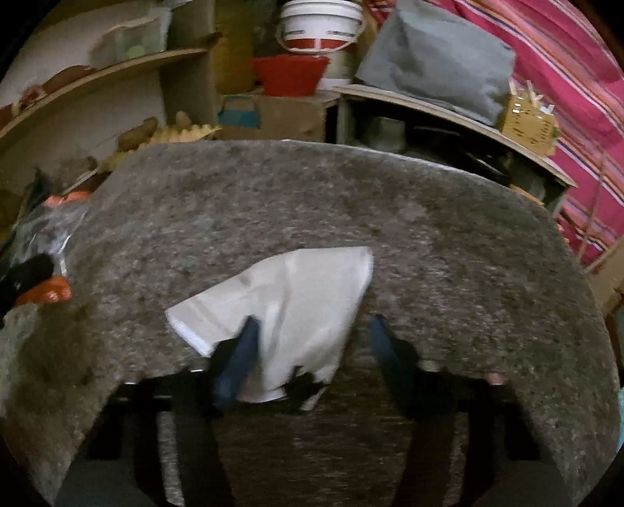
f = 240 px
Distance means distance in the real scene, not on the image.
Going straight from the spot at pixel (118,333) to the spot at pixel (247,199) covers 16 cm.
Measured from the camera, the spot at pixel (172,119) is 63 cm away.
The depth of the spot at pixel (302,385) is 10 cm.
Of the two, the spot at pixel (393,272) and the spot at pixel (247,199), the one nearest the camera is the spot at pixel (393,272).
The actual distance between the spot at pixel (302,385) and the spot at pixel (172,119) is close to 89 cm.
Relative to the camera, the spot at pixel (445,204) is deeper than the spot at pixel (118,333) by 11 cm.
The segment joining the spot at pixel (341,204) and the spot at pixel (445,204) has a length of 12 cm.
